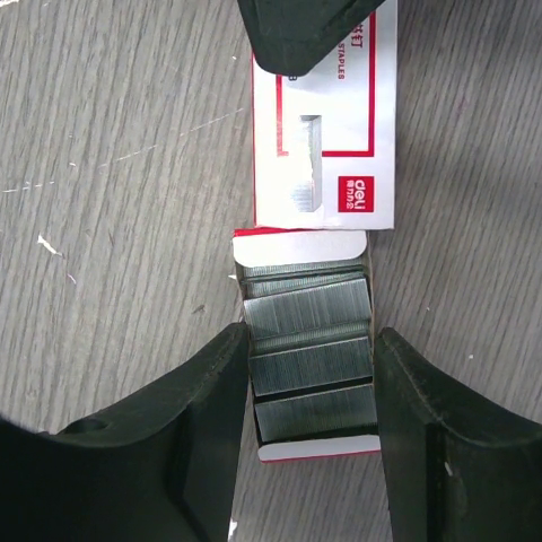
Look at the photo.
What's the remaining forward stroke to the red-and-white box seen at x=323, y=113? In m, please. About 0.037 meters
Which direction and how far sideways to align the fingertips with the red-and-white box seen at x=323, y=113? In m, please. 0.004 meters right
